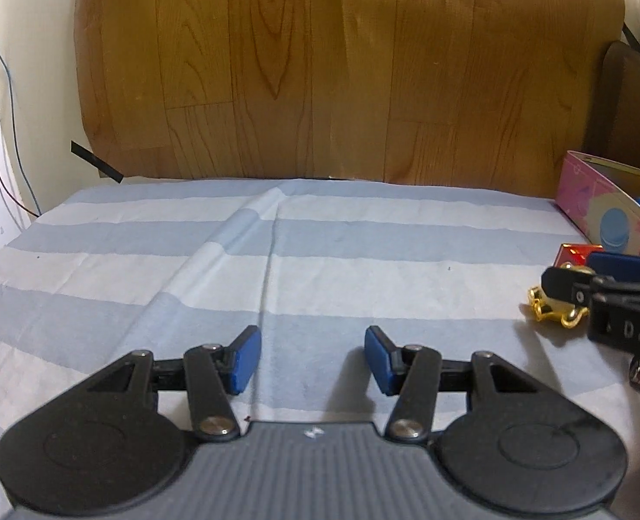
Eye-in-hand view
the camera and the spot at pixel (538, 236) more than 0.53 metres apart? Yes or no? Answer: No.
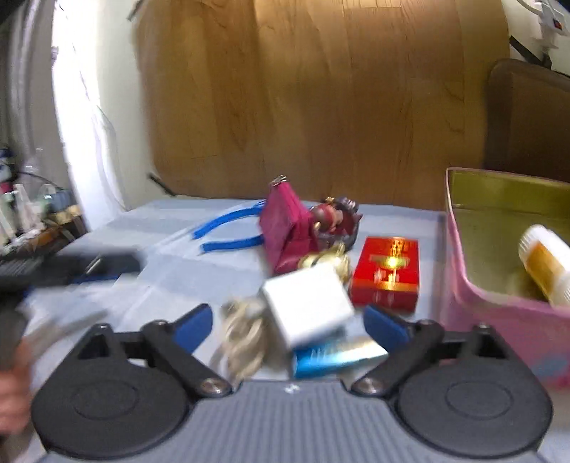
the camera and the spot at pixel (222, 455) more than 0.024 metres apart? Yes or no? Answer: Yes.
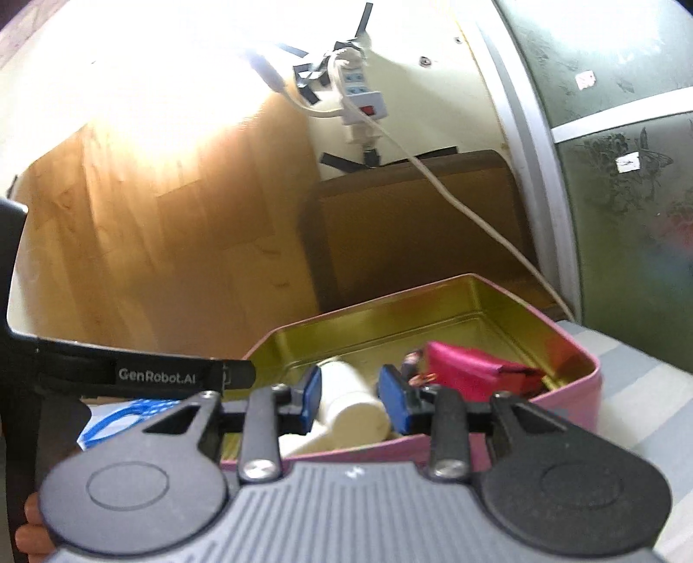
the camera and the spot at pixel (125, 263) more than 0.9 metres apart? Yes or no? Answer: No.
